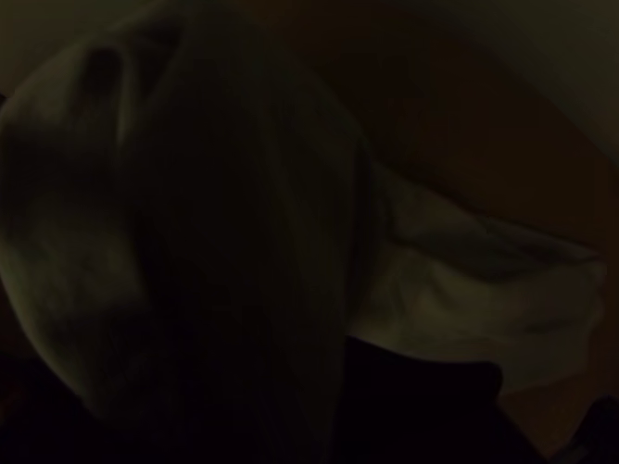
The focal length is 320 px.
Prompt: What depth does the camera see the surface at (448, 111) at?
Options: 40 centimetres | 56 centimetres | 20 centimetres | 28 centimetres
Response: 28 centimetres

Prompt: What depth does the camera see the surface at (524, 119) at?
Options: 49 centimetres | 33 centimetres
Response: 33 centimetres

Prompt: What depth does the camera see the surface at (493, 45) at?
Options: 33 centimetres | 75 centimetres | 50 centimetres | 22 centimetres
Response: 33 centimetres

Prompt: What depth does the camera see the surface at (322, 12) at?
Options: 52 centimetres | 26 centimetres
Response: 26 centimetres

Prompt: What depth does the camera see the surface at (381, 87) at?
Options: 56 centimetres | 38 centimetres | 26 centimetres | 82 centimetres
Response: 26 centimetres

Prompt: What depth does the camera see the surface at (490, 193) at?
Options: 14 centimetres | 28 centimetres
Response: 28 centimetres

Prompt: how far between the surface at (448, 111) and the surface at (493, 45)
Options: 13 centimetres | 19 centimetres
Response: 19 centimetres

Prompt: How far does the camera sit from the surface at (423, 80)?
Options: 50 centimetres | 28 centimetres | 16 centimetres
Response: 28 centimetres

